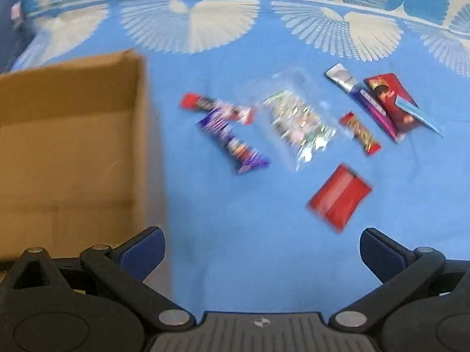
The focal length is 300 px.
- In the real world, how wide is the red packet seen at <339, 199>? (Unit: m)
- About 0.052 m.
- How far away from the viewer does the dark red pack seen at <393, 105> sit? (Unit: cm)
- About 44.1 cm.
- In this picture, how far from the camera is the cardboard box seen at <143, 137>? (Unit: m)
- About 0.246 m.
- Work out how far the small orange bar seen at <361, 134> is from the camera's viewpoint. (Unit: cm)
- About 41.4 cm.
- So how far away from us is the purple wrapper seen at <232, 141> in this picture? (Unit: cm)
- About 36.3 cm.
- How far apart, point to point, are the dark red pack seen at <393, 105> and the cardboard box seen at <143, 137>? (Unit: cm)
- About 37.1 cm.
